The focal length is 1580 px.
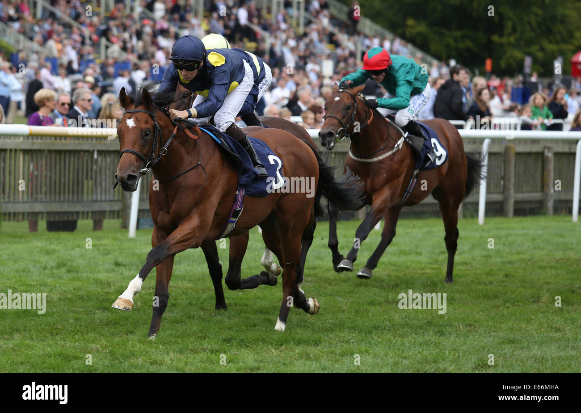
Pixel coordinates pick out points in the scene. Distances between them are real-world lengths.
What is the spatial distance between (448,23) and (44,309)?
6324 centimetres

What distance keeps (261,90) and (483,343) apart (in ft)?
12.2

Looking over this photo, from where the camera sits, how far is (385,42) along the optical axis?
60.4 metres

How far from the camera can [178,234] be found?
10.0 meters

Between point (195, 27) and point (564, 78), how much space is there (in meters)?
17.8

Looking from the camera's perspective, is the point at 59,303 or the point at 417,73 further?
the point at 417,73

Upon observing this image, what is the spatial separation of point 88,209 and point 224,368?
35.3 feet

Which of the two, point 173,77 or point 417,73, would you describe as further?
point 417,73

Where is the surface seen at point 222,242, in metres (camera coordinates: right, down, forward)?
(-0.67, 0.36, 15.60)

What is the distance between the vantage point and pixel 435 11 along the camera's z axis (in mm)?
72687

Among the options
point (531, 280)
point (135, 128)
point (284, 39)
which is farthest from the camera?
point (284, 39)

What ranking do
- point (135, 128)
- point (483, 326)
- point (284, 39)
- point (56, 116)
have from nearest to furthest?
1. point (135, 128)
2. point (483, 326)
3. point (56, 116)
4. point (284, 39)

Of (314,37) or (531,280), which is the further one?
(314,37)

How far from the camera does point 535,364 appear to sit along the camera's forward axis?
9.60 m

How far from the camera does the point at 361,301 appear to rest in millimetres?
13352

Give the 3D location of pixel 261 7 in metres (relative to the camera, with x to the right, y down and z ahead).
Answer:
(-1.12, -7.69, 61.16)

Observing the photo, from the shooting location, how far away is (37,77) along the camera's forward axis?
28.6 meters

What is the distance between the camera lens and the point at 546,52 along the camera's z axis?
7300 cm

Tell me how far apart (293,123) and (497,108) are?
1049 inches

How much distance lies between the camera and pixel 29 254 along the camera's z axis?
16.4m

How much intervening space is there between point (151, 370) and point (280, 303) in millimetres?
4326

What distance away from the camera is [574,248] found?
63.4 feet

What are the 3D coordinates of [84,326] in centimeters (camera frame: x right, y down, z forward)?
(-145, 84, 1113)
